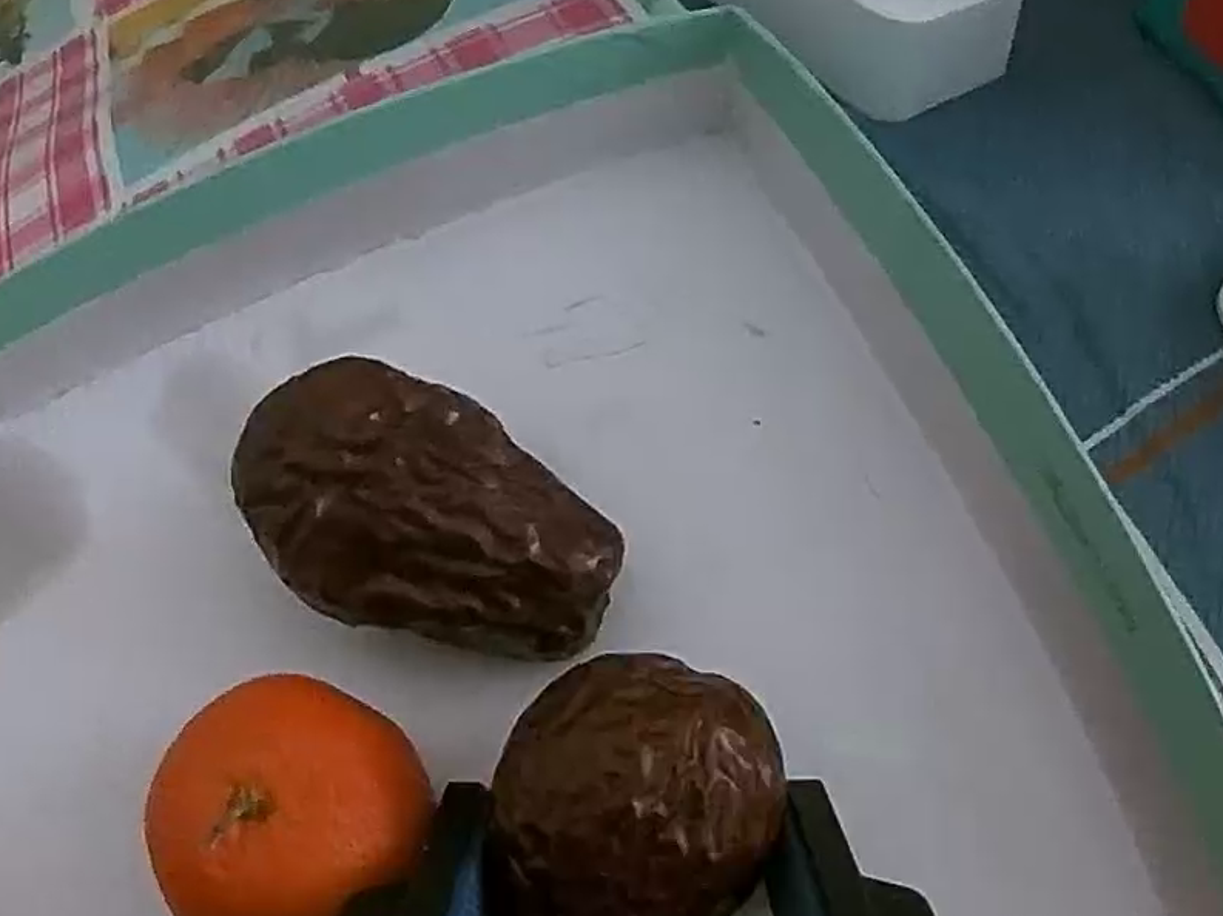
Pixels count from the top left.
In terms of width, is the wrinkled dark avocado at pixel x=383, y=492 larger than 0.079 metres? No
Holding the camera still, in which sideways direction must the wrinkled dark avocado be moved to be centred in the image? Right
